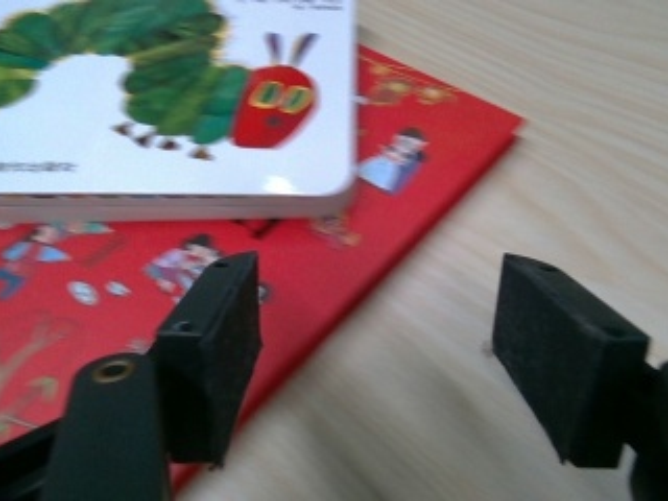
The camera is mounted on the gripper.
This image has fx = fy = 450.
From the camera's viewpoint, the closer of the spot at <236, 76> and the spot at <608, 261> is the spot at <608, 261>.
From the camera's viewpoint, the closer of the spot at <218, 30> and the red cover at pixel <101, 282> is the red cover at pixel <101, 282>.
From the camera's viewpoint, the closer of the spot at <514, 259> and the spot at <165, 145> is the spot at <514, 259>.
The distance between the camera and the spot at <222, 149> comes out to 5 in.
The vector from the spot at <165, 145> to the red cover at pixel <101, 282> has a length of 2 in.
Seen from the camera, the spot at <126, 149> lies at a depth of 5 in.
